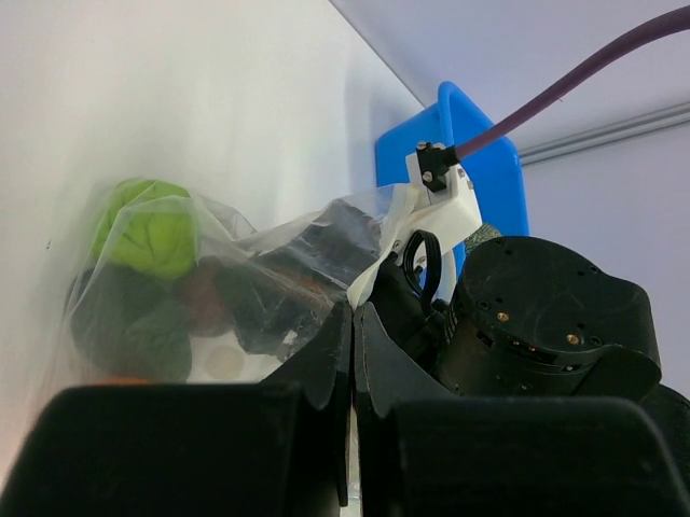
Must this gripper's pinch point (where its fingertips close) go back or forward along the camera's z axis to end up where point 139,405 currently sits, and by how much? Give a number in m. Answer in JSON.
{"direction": "back", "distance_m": 0.115}

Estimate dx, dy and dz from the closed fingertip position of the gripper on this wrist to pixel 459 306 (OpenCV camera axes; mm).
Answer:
(38, -2, 2)

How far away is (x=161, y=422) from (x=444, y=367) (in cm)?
15.2

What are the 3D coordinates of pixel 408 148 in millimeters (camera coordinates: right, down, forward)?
(75, -145, 551)

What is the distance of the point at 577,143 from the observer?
860 mm

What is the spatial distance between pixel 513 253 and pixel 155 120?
1.000 ft

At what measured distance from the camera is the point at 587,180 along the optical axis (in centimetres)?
84.5

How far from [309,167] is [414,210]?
0.880 feet

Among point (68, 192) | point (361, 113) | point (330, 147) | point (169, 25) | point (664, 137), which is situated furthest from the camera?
point (664, 137)

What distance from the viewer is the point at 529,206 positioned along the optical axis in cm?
90.2

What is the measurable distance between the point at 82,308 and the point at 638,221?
2.855ft

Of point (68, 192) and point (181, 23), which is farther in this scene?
point (181, 23)

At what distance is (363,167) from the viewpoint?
57.3 centimetres

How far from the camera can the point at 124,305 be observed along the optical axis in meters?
0.29

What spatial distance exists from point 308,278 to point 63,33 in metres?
0.26

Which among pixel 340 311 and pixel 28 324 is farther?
pixel 28 324

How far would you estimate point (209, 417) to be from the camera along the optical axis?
33mm

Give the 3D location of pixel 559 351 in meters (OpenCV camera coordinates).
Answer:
(0.064, 0.028, 0.129)

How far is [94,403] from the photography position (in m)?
0.03

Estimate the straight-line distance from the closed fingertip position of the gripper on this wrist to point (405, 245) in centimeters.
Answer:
10.0

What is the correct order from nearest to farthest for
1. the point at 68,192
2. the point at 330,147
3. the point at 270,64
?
the point at 68,192 < the point at 270,64 < the point at 330,147

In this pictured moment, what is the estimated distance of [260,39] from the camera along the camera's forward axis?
0.45 meters

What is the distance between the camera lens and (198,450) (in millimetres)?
31

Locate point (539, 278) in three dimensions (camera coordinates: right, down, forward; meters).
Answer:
(0.067, 0.007, 0.149)

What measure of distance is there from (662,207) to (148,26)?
0.84 metres

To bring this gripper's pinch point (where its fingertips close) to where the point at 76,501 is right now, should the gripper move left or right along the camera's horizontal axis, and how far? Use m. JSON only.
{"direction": "left", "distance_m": 0.020}
